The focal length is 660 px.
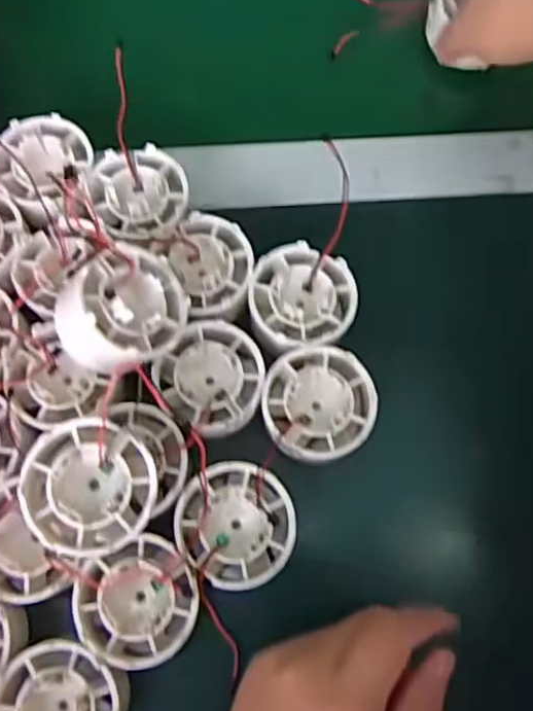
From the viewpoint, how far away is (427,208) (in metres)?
0.404

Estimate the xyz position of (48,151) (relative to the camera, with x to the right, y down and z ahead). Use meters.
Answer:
(-0.118, -0.111, 0.350)

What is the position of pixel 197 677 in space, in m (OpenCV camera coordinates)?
(-0.037, 0.169, 0.350)

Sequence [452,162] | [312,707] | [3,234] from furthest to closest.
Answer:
[452,162]
[3,234]
[312,707]

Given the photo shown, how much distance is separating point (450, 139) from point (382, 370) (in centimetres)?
14.9

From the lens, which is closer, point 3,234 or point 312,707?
point 312,707

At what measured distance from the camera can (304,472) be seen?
42.7cm

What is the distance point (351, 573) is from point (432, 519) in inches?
2.43

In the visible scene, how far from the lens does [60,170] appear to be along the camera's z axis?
0.357m

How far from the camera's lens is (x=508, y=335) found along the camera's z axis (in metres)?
0.410

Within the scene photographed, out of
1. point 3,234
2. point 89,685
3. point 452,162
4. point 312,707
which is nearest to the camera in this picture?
point 312,707

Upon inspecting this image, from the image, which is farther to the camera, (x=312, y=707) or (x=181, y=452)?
(x=181, y=452)

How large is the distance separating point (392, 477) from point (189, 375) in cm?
17.7

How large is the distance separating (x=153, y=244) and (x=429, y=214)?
0.178 meters

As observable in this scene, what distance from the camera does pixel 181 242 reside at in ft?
1.089

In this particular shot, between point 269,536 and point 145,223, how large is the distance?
0.164 m

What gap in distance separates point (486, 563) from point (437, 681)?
0.157m

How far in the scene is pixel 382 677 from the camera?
9.85 inches

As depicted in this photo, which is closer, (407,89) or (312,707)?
(312,707)

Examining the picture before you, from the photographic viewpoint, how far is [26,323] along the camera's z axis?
31.3cm

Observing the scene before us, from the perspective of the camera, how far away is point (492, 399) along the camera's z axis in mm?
417

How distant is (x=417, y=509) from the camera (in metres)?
0.424

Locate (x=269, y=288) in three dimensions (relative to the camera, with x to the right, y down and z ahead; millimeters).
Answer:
(1, -33, 323)
